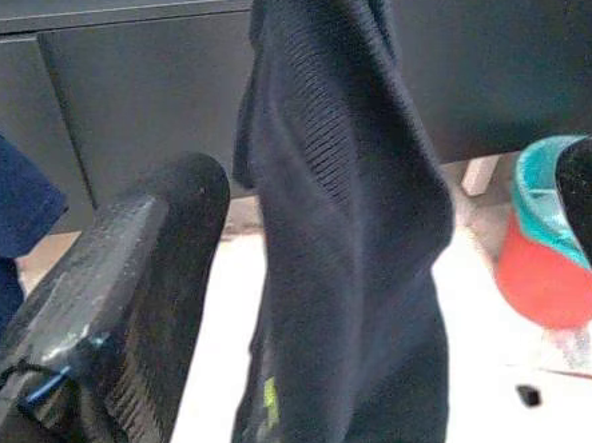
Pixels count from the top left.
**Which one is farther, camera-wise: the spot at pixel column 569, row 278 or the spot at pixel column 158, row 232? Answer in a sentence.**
Of the two, the spot at pixel column 569, row 278 and the spot at pixel column 158, row 232, the farther is the spot at pixel column 569, row 278.

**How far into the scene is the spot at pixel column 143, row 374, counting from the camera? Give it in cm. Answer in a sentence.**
The depth of the spot at pixel column 143, row 374 is 6.5 centimeters.

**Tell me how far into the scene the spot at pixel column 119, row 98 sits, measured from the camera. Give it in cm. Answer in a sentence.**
From the viewpoint of this photo, the spot at pixel column 119, row 98 is 60.3 centimeters away.

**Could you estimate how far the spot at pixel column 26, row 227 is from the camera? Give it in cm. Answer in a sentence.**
The camera is separated from the spot at pixel column 26, row 227 by 35.4 centimeters.

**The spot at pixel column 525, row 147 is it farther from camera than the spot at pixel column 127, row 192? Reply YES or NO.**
YES

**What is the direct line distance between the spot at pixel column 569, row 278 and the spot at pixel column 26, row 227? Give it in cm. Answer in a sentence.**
The distance from the spot at pixel column 569, row 278 to the spot at pixel column 26, row 227 is 70.4 centimeters.

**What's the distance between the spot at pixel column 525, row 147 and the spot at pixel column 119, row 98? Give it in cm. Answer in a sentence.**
Measured in 3D, the distance from the spot at pixel column 525, row 147 to the spot at pixel column 119, row 98 is 61.1 centimeters.

